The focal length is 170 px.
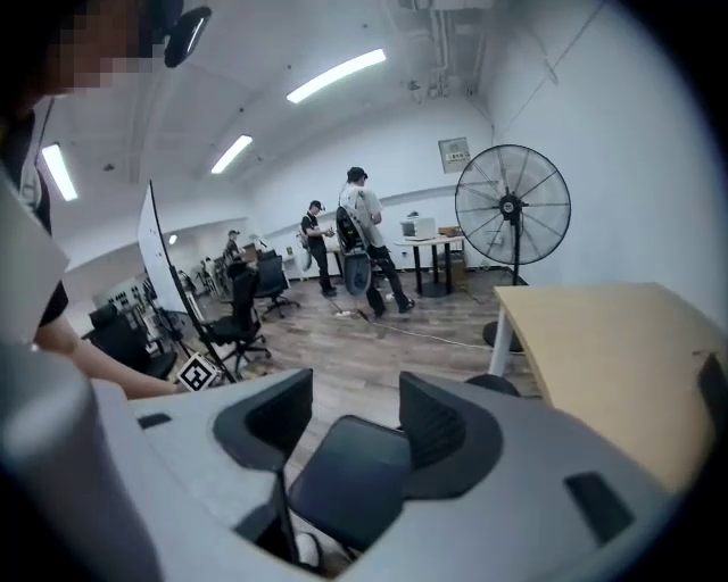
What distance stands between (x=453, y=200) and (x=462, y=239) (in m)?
1.329

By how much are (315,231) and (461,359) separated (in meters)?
2.672

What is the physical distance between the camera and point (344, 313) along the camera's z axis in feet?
7.602

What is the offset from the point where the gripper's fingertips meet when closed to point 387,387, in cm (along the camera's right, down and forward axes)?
(25.3, 63.5, 102.1)

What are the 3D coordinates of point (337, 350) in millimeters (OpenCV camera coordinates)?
(-156, 587, 1640)

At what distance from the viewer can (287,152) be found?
3.197 m

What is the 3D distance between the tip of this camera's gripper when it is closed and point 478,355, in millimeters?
1507

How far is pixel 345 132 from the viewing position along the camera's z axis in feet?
8.499

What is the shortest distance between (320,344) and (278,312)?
1.506m

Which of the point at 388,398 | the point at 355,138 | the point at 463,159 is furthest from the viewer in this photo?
the point at 355,138

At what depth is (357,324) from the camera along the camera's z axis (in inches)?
79.31

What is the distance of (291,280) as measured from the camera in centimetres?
489.6

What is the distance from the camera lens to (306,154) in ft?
10.015

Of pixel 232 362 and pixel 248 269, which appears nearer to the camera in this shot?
pixel 248 269

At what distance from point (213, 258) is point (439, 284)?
19.250 ft

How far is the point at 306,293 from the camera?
11.567 ft

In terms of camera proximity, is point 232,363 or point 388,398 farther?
point 232,363

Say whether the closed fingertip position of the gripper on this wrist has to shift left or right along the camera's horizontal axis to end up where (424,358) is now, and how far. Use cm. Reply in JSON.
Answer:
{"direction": "right", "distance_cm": 59.0}

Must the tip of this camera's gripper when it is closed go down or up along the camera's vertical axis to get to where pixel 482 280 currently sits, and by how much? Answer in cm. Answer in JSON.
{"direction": "up", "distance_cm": 22.7}

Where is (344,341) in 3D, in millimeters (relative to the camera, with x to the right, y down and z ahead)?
(-95, 529, 1763)

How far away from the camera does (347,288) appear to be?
5.985 ft

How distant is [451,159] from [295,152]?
319.2 centimetres

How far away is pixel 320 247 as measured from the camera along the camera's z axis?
295.1 cm

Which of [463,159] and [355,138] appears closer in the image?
[463,159]

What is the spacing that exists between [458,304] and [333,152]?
348.8 centimetres

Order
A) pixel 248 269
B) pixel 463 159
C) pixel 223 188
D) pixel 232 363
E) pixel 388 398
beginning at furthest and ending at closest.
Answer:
1. pixel 223 188
2. pixel 463 159
3. pixel 232 363
4. pixel 248 269
5. pixel 388 398

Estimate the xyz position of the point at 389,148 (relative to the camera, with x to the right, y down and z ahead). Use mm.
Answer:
(645, -2530, 2485)
